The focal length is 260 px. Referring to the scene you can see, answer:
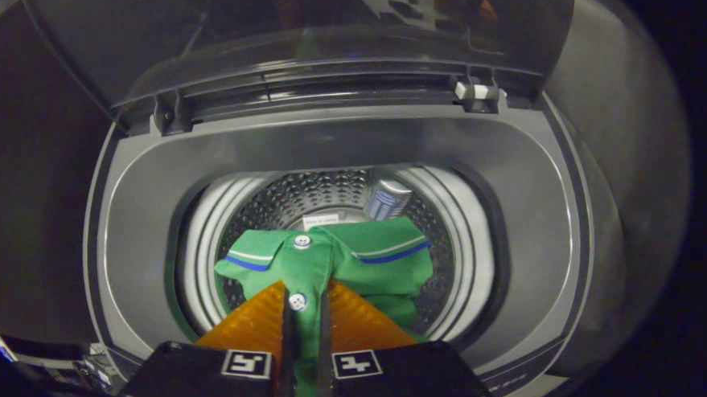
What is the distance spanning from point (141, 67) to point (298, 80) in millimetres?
123

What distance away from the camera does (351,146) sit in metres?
0.17

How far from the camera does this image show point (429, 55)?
0.14 metres

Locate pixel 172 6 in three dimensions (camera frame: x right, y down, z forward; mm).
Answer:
(-102, -132, 80)

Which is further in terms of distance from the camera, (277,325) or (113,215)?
(113,215)

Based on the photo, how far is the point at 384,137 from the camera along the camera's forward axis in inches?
6.36

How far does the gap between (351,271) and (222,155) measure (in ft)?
0.42

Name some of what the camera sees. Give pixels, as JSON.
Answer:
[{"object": "open washing machine", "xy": [537, 225]}, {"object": "drum", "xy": [312, 197]}, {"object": "green shirt", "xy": [344, 257]}]

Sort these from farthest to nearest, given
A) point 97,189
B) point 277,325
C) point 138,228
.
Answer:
1. point 138,228
2. point 97,189
3. point 277,325

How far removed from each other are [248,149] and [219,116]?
0.04 m

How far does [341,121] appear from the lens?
0.14 meters

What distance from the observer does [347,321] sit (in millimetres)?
104

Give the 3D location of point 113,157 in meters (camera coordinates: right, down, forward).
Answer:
(-0.200, -0.036, 0.145)

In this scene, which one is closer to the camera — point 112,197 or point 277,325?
point 277,325

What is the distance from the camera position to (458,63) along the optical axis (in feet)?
0.47

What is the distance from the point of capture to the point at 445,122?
150 mm

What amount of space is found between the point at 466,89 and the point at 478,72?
0.87 inches

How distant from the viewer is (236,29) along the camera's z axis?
11.1 centimetres
